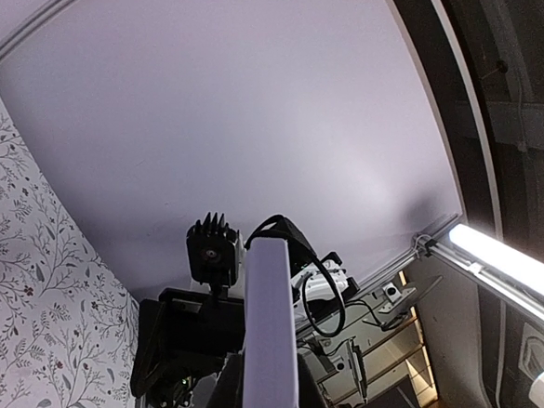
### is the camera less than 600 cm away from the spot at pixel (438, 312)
Yep

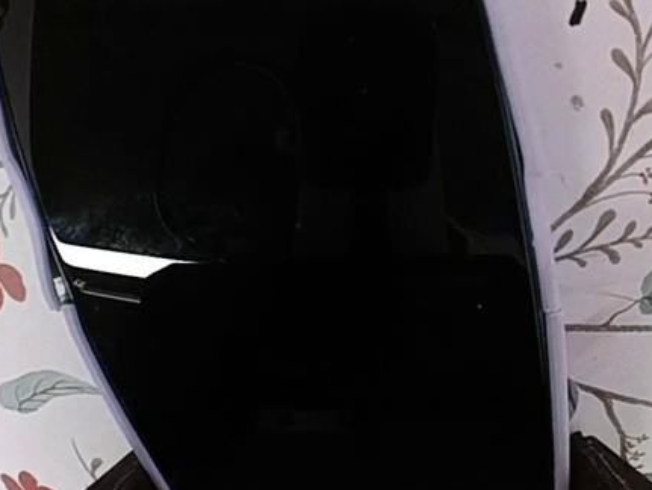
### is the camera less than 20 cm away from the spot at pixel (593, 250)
Yep

